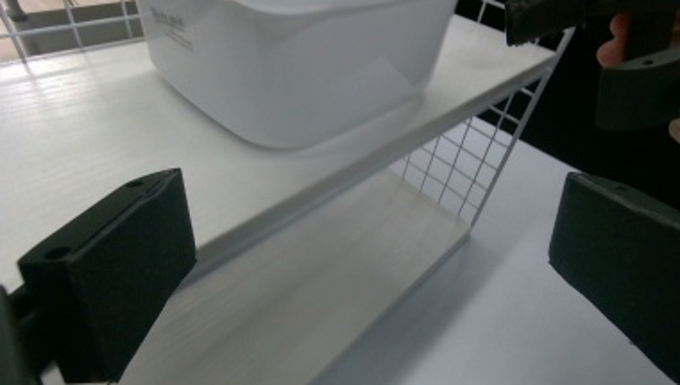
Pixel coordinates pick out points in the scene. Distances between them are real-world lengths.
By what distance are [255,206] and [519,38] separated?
176 millimetres

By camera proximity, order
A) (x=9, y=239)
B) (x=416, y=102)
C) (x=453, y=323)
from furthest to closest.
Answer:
(x=453, y=323)
(x=416, y=102)
(x=9, y=239)

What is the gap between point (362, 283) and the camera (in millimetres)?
336

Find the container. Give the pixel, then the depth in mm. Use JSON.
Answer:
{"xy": [297, 52], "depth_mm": 128}

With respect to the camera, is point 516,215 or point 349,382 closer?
point 349,382

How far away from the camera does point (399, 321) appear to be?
1.084ft

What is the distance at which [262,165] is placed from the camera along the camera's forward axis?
0.14m

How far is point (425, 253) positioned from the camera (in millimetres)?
369

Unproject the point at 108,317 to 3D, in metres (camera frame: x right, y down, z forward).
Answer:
(-0.036, 0.020, 0.060)

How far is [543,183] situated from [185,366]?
458 millimetres

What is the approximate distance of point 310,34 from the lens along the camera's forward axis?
12.7 centimetres

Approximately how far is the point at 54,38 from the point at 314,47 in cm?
162.4

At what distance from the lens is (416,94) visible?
198 millimetres

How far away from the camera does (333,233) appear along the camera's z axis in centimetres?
37.4

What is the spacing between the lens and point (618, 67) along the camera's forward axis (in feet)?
0.40

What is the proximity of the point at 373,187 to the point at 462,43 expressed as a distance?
0.20 m

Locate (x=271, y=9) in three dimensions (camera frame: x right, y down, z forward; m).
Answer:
(-0.021, -0.055, 0.117)

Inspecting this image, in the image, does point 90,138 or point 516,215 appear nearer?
point 90,138
